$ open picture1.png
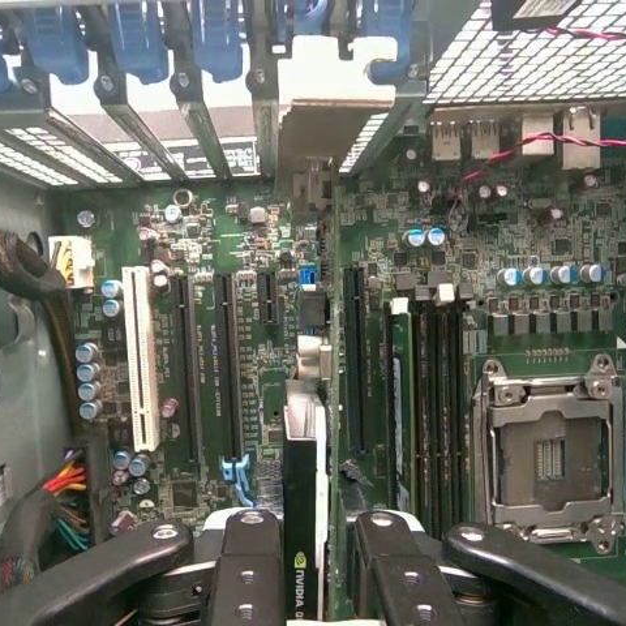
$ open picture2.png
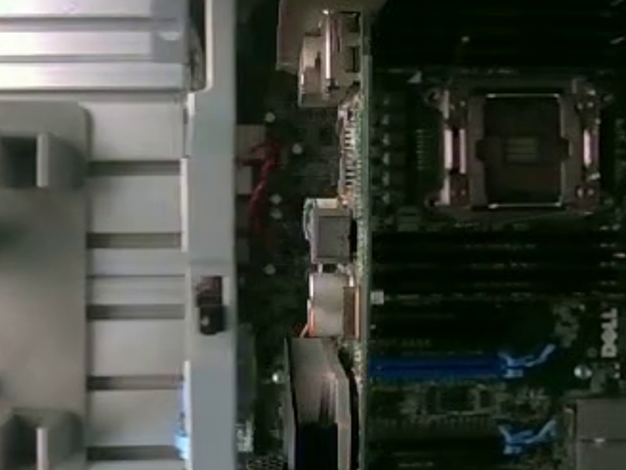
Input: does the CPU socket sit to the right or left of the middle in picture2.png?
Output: right
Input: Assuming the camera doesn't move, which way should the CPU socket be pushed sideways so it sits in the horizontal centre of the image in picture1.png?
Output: left
